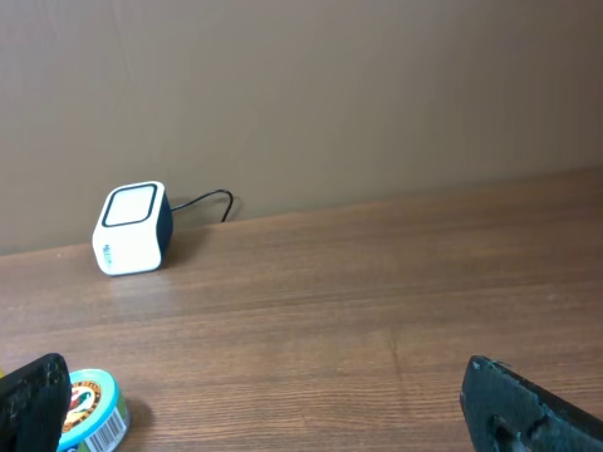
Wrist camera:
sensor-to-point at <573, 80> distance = 0.572 m.
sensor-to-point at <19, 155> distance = 0.591 m.
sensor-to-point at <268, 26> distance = 0.530 m.
